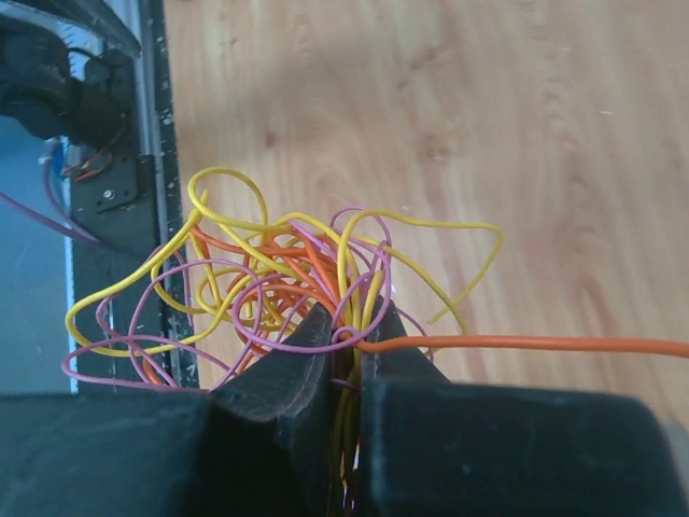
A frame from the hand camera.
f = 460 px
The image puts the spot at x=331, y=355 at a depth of 105 millimetres.
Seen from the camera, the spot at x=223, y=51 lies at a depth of 510 millimetres.
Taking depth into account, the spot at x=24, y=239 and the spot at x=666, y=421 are 688 millimetres apart.
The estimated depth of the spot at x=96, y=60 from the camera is 573 millimetres.
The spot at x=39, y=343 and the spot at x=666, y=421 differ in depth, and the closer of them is the spot at x=666, y=421.
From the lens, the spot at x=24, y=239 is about 583 millimetres away.
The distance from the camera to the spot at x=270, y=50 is 485 millimetres.
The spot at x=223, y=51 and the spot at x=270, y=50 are 62 millimetres apart.
